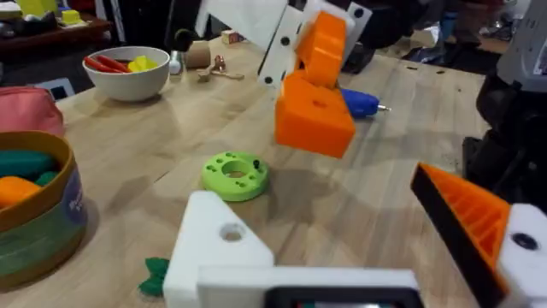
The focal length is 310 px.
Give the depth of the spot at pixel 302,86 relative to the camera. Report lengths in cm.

17.9 centimeters.

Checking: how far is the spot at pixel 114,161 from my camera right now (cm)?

45.2 centimeters.

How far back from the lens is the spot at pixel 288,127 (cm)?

15.3 centimeters.

